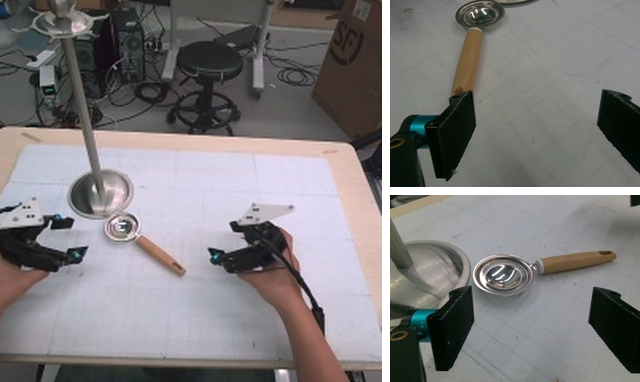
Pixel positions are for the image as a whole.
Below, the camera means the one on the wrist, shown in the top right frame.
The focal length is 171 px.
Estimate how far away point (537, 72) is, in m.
0.199
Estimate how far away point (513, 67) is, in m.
0.206
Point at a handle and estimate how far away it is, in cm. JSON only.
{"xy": [468, 58], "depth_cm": 19.5}
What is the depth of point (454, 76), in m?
0.202
